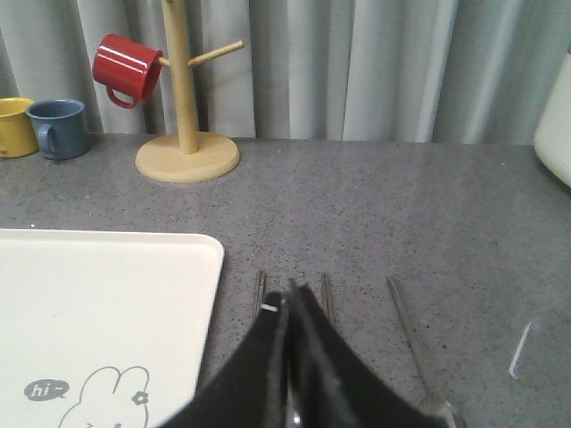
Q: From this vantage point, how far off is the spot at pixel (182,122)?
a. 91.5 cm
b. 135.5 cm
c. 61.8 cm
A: c
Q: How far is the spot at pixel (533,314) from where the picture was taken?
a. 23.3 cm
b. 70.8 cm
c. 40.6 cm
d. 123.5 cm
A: c
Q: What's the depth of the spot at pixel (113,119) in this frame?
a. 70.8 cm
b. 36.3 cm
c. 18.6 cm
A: a
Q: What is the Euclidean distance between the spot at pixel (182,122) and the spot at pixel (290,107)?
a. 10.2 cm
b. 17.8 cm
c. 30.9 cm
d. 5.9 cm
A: b
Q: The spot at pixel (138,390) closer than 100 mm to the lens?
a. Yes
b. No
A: b
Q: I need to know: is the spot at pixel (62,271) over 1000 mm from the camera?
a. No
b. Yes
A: a
